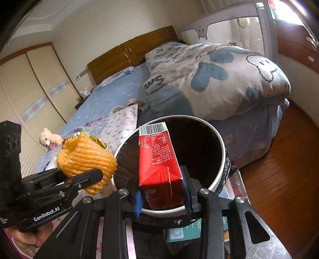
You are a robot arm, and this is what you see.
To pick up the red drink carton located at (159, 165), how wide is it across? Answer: 3.0 cm or so.
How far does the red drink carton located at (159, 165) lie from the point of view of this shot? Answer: I'd estimate 9.2 cm.
